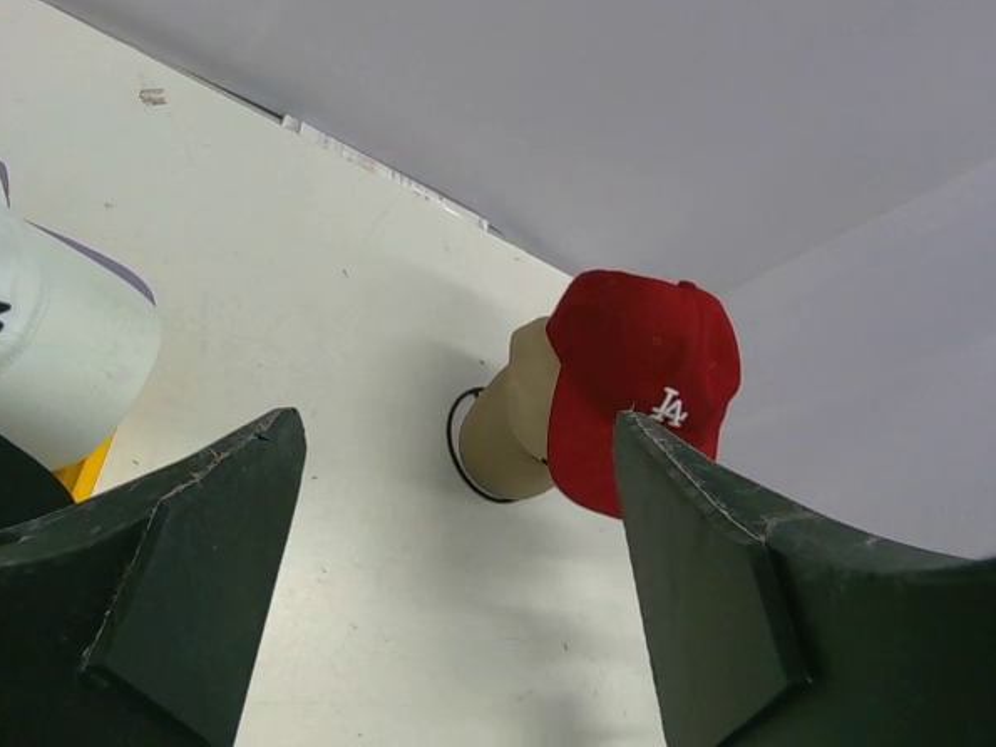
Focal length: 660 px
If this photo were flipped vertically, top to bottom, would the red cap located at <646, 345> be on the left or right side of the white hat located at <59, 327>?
Right.
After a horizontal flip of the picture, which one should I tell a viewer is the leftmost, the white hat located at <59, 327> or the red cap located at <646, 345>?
The red cap.
